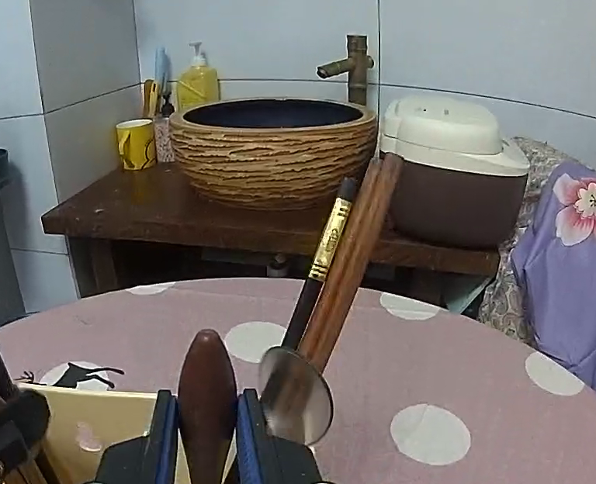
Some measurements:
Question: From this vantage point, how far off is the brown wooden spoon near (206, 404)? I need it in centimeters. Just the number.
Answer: 11.6

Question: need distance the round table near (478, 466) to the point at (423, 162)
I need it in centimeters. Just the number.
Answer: 41.4

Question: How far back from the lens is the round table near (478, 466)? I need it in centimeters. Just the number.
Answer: 33.5

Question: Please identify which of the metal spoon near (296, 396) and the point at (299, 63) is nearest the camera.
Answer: metal spoon near (296, 396)

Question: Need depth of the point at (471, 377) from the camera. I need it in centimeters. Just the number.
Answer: 43.5

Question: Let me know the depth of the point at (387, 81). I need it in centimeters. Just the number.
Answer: 106.5

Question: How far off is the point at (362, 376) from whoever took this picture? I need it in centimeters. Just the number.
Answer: 43.6

